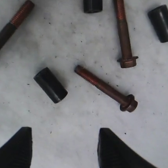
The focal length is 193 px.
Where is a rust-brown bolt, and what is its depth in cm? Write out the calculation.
Position in the image: (106, 88)
Endpoints: (87, 69), (134, 109)
Size in the image = √((134 - 87)² + (109 - 69)²) = 62 px
Physical size ≈ 6.3 cm
Distance = focal length × physical size / size in the image = 193 × 6.3 / 62 = 19.6 cm
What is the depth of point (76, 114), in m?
0.208
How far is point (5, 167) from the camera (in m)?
0.073
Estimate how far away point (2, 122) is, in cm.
20.1
